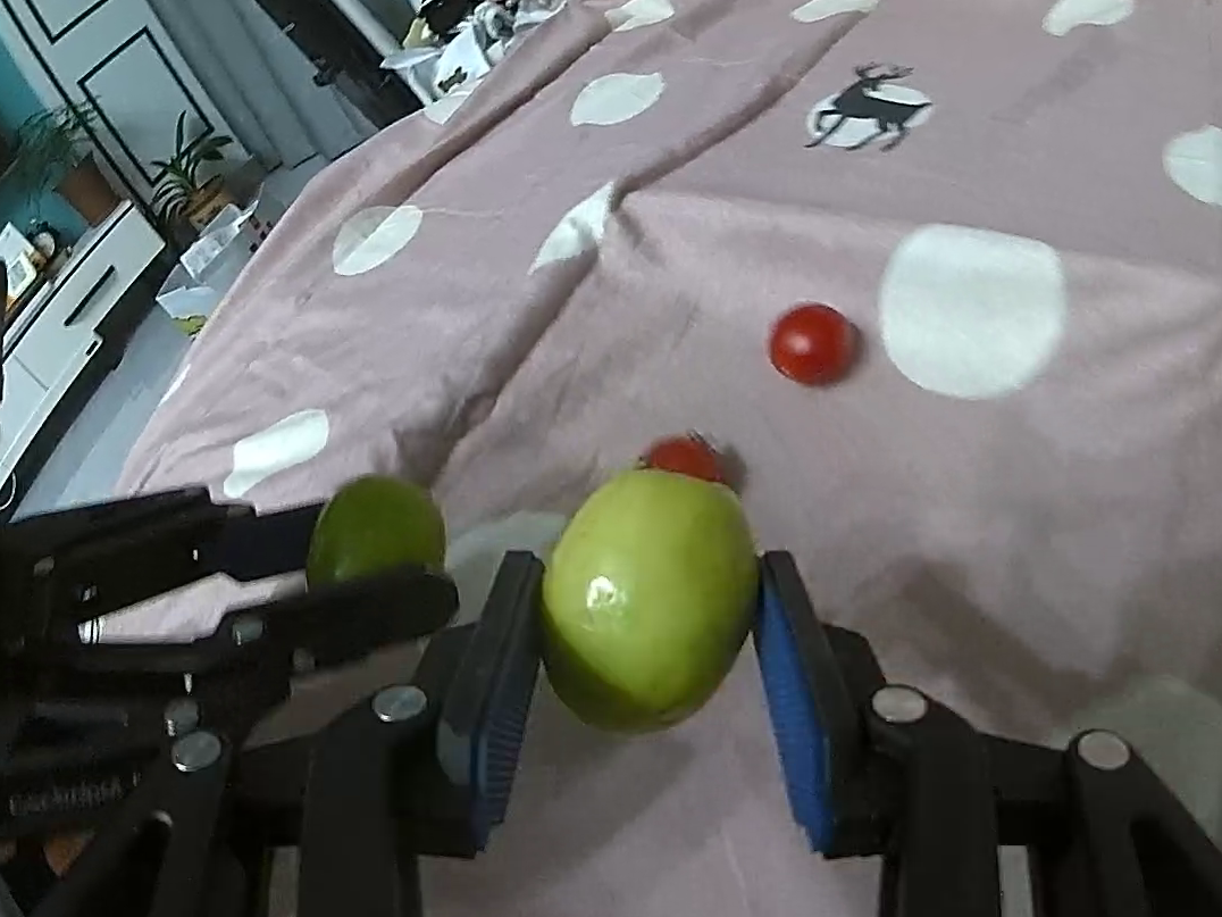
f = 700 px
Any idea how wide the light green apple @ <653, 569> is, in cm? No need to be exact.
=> 3cm
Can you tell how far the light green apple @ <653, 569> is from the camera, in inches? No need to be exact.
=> 4in
